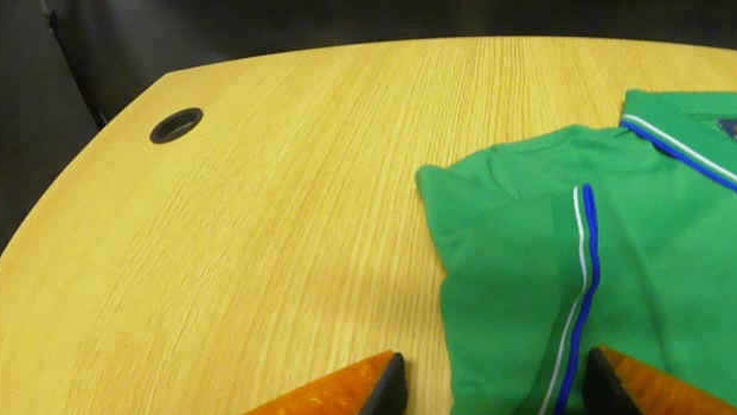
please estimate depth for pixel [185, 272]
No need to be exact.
about 216 mm

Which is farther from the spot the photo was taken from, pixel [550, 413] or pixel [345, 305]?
pixel [345, 305]

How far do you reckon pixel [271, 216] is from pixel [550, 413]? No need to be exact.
about 185 mm

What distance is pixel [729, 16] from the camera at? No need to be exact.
about 217 mm

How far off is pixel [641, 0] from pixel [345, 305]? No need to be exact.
about 403 mm

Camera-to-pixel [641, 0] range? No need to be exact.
about 251 mm

